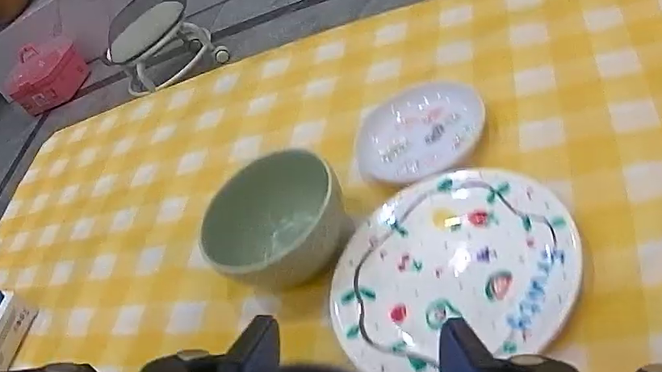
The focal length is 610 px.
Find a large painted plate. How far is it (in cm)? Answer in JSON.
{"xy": [458, 277], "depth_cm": 32.5}
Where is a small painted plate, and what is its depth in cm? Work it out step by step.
Pixel: (421, 132)
Opposite edges: (355, 158), (484, 107)
Size in pixels = √((484 − 355)² + (158 − 107)²) = 139 px
Actual size ≈ 9.5 cm
Depth = focal length × actual size ÷ size in pixels = 610 × 9.5 ÷ 139 = 41.7 cm
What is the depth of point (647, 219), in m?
0.301
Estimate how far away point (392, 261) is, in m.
0.353
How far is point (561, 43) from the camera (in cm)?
42.3
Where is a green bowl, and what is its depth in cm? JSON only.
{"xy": [276, 221], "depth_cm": 40.2}
